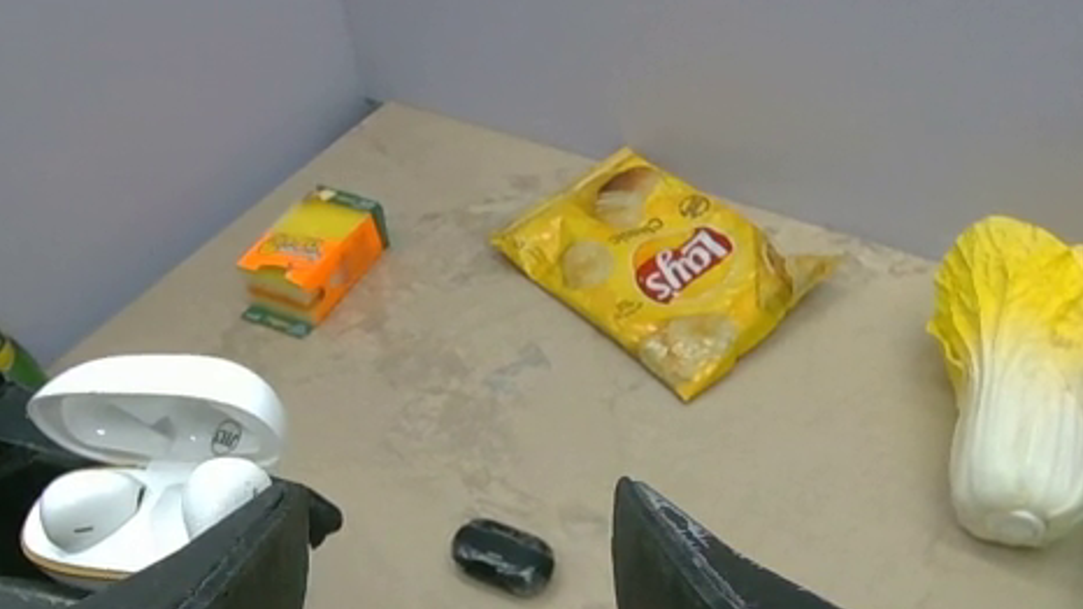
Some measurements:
How much jaw opening does the white earbud at (87, 503) require?
A: 3.3 cm
B: 1.7 cm

B: 1.7 cm

How far away does the white gold-rimmed charging case sit from the point where this was shot?
A: 2.2 cm
B: 4.3 cm
C: 16.8 cm
D: 8.5 cm

C: 16.8 cm

